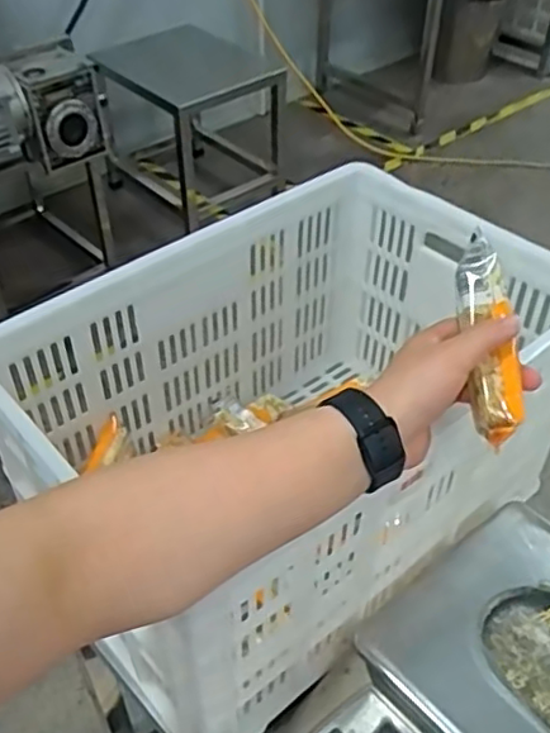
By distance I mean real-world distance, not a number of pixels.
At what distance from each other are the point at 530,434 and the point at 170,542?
420 mm

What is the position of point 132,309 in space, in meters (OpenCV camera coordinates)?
(-0.127, -0.050, 0.652)

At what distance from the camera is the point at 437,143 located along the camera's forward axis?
2.494m

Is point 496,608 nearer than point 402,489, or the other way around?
point 402,489

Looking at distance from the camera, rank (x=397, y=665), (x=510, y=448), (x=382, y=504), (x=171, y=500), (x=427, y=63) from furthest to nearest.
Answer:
(x=427, y=63)
(x=510, y=448)
(x=397, y=665)
(x=382, y=504)
(x=171, y=500)

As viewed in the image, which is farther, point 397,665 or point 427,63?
point 427,63

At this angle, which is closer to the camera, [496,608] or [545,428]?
[496,608]

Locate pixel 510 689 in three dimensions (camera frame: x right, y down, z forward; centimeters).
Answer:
(18.4, 25.3, 56.2)

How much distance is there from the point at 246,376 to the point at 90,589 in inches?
18.96

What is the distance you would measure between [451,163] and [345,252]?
1730 millimetres

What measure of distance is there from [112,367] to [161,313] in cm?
6.9

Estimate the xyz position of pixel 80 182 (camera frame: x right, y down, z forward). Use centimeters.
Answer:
(-59.1, -55.1, 224.6)

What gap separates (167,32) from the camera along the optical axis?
204.8 cm

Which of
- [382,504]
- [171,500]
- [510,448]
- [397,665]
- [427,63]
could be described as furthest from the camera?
[427,63]

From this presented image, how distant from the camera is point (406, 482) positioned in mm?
539

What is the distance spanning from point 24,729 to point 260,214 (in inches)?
35.38

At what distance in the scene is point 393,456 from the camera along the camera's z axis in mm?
416

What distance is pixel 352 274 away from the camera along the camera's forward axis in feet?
2.798

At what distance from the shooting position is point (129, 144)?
233.5 centimetres

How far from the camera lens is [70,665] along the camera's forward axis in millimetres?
1154

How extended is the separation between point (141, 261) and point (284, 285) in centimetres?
20.1

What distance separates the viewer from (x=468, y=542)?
66.4cm

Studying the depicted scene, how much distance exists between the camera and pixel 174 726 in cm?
59.8
